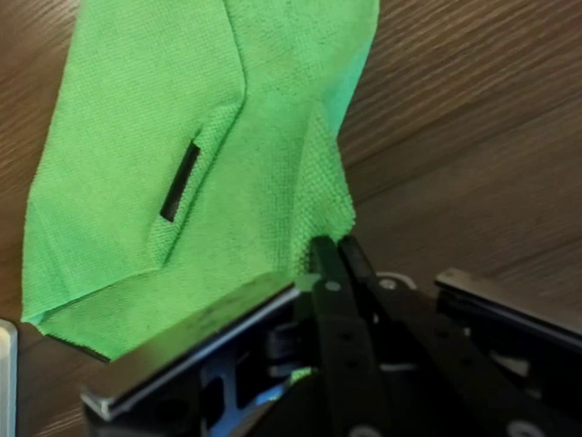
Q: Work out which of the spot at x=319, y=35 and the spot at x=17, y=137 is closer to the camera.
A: the spot at x=319, y=35
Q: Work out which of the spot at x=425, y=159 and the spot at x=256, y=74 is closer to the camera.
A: the spot at x=256, y=74
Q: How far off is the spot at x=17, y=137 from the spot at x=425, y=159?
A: 245 millimetres
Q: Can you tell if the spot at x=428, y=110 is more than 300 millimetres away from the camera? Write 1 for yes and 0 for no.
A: 0
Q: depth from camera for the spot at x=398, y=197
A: 271 millimetres
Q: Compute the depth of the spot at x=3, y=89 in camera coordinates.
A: 253 millimetres
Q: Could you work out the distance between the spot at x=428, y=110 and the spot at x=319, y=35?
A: 75 millimetres
